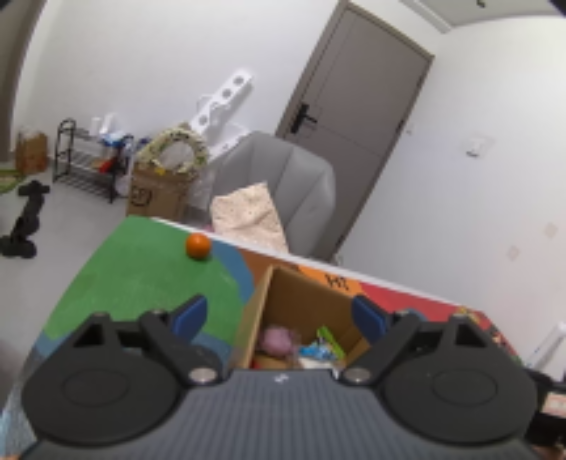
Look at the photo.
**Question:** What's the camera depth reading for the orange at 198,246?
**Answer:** 39.9 cm

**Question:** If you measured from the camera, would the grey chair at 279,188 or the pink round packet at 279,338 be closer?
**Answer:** the pink round packet

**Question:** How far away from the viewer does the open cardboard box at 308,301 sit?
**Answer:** 29.8 cm

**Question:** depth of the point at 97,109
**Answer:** 145.1 cm

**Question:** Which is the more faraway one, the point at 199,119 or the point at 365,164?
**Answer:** the point at 365,164

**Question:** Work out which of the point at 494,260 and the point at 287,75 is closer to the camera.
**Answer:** the point at 494,260

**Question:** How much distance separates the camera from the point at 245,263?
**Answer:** 45.8 cm

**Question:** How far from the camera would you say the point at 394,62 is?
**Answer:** 152.7 cm

